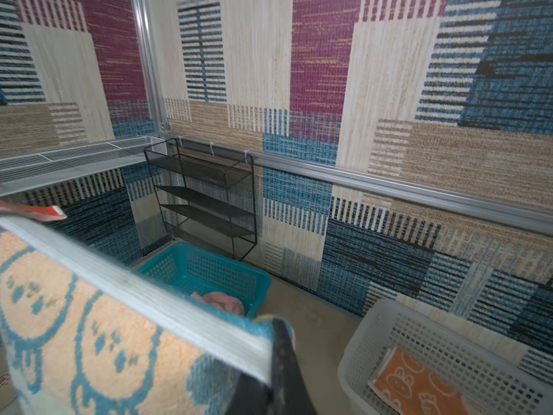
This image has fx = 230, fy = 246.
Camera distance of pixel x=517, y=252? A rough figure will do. 47 centimeters
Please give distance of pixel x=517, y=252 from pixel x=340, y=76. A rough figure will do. 48 centimeters
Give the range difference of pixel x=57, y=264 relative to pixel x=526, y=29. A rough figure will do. -23 centimeters
